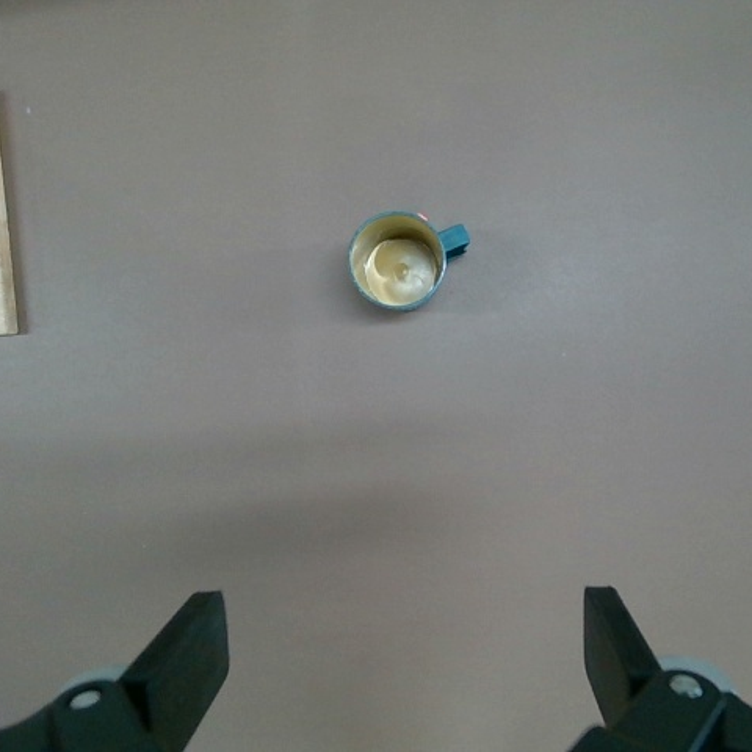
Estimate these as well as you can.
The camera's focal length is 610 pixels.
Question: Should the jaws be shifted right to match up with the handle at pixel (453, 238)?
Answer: Yes

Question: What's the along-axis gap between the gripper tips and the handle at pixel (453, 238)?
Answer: About 40.8cm

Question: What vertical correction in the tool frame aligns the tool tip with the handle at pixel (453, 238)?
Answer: Up by 14.1cm

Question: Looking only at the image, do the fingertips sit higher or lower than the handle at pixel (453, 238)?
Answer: Lower

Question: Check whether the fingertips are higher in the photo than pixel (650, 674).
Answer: Yes

